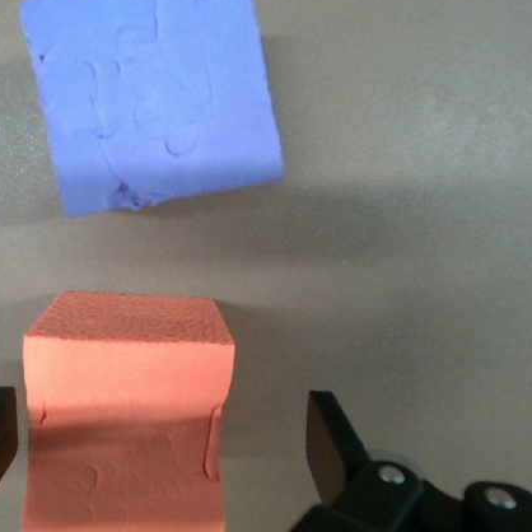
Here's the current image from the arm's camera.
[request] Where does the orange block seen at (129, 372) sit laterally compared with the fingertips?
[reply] left: 0.8 centimetres
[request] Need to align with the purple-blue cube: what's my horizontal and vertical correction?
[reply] left: 0.2 centimetres, up: 10.9 centimetres
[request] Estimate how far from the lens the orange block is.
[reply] 13.8 centimetres
